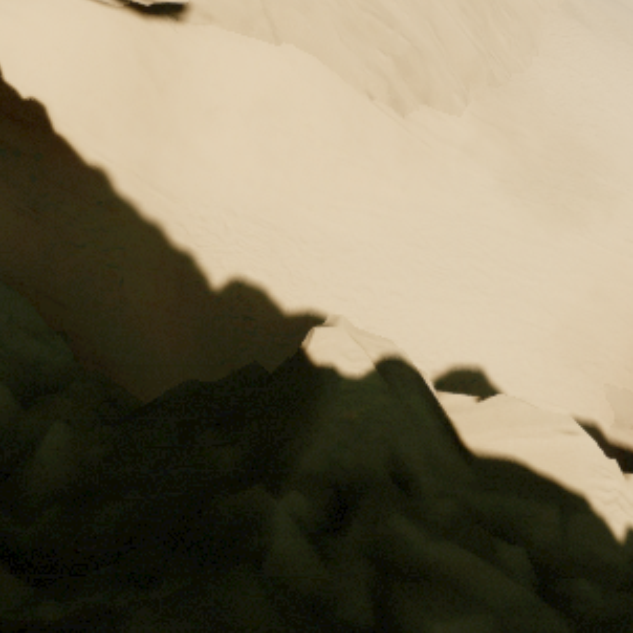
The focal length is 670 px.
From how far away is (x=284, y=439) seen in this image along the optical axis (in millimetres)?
9175

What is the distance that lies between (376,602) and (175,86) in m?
19.3

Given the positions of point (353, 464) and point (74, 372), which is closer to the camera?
point (353, 464)

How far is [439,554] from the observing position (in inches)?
317

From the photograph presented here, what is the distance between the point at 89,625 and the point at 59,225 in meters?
15.5

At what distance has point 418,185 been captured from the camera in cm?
2811

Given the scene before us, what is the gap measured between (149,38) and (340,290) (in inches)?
433

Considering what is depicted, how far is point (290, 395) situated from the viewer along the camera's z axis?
9.64m

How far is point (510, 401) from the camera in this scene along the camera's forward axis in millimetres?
10641

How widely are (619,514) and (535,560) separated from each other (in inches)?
61.0

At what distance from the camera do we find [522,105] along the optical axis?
33137 mm

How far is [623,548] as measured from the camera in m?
9.45

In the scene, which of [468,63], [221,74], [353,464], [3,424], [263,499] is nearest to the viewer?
[263,499]

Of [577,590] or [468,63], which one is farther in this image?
[468,63]

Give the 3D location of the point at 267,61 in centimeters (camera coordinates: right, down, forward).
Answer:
(-185, -940, 2385)

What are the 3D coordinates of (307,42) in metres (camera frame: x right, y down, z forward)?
(-0.40, -10.32, 24.40)

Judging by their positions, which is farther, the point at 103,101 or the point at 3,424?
the point at 103,101

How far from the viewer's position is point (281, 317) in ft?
76.3

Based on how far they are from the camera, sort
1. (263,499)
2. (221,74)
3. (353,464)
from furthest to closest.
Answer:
(221,74) > (353,464) > (263,499)

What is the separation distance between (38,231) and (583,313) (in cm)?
2253

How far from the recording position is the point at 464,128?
30253 millimetres

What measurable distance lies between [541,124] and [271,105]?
1582 cm

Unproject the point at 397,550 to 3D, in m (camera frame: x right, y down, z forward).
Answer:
(0.91, 2.67, 8.08)
